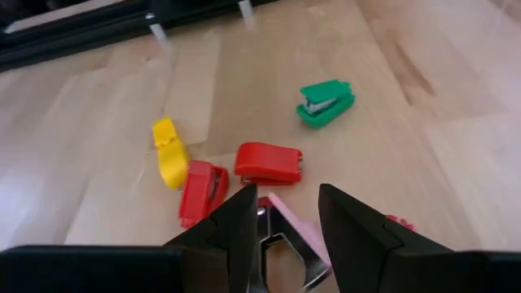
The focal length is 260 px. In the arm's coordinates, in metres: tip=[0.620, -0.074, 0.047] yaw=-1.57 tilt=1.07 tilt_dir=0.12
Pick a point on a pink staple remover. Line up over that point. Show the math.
Pink staple remover: pixel (290, 221)
Going straight down, the gripper lands at: (296, 225)
Gap right in the image ≈ -0.003 m
Gap up in the image ≈ 0.002 m
Image right, in the arm's axes = (cos(yaw), sin(yaw)) = (cos(-1.57), sin(-1.57)) = (0.001, -1.000)
Image up, in the arm's axes = (-sin(yaw), cos(yaw)) = (1.000, 0.001)
Move = gap right * image right + gap up * image up = -0.003 * (0.001, -1.000) + 0.002 * (1.000, 0.001) = (0.002, 0.003) m
Goal = tip + move = (0.620, -0.074) + (0.002, 0.003) = (0.622, -0.071) m
Length of the move = sqrt(0.002^2 + 0.003^2) = 0.004 m
Lined up already (within 0.02 m)? 0.004 < 0.02, so yes
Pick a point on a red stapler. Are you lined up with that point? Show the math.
Red stapler: pixel (269, 163)
Going straight down, the gripper lands at: (296, 225)
Gap right in the image ≈ -0.012 m
Gap up in the image ≈ 0.034 m
Image right, in the arm's axes = (cos(yaw), sin(yaw)) = (cos(-1.57), sin(-1.57)) = (0.001, -1.000)
Image up, in the arm's axes = (-sin(yaw), cos(yaw)) = (1.000, 0.001)
Move = gap right * image right + gap up * image up = -0.012 * (0.001, -1.000) + 0.034 * (1.000, 0.001) = (0.034, 0.012) m
Goal = tip + move = (0.620, -0.074) + (0.034, 0.012) = (0.654, -0.062) m
Length of the move = sqrt(0.034^2 + 0.012^2) = 0.036 m
Lined up (within 0.02 m)? 0.036 >= 0.02, so no
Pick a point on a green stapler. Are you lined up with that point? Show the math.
Green stapler: pixel (326, 102)
Going straight down, the gripper lands at: (296, 225)
Gap right in the image ≈ 0.027 m
Gap up in the image ≈ 0.076 m
Image right, in the arm's axes = (cos(yaw), sin(yaw)) = (cos(-1.57), sin(-1.57)) = (0.001, -1.000)
Image up, in the arm's axes = (-sin(yaw), cos(yaw)) = (1.000, 0.001)
Move = gap right * image right + gap up * image up = 0.027 * (0.001, -1.000) + 0.076 * (1.000, 0.001) = (0.076, -0.027) m
Goal = tip + move = (0.620, -0.074) + (0.076, -0.027) = (0.696, -0.101) m
Length of the move = sqrt(0.076^2 + (-0.027)^2) = 0.081 m
Lined up (within 0.02 m)? 0.081 >= 0.02, so no
